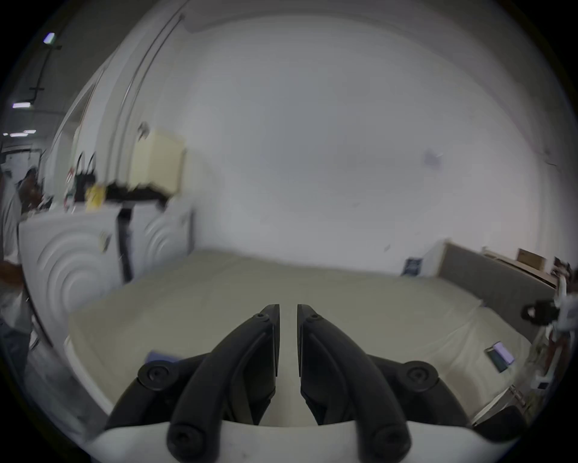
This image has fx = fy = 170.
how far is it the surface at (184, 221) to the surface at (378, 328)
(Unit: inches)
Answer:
55.2 in
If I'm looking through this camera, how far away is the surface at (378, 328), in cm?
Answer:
57.8 cm
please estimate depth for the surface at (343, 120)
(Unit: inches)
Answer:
43.0 in
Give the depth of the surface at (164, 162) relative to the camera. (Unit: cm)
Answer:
100.2 cm
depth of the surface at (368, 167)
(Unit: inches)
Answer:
44.7 in
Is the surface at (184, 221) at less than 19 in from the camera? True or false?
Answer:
false
